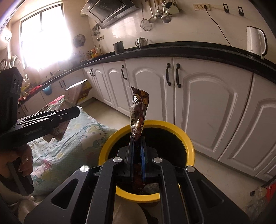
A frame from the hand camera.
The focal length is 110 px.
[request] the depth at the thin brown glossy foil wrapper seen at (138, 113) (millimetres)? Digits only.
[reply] 119
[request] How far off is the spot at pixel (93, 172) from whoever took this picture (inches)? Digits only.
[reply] 2.7
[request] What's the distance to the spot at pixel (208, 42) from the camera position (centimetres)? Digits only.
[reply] 60.4
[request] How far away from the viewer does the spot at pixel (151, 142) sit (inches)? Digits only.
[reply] 15.8
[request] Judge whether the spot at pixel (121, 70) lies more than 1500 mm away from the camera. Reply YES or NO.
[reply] NO
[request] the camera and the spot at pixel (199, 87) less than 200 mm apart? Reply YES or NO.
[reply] NO
